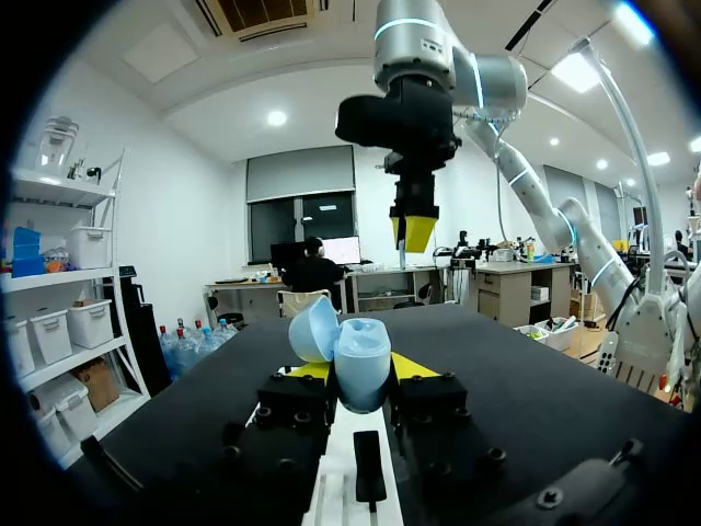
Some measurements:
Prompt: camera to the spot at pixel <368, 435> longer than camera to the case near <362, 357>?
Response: yes

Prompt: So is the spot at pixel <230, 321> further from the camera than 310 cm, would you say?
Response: no

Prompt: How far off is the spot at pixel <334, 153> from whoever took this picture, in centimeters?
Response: 286.1 cm

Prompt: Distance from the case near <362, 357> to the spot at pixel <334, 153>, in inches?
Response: 126.7 in

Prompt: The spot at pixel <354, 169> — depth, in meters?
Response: 2.867 m

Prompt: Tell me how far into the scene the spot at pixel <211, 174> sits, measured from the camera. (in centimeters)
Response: 234.6 cm

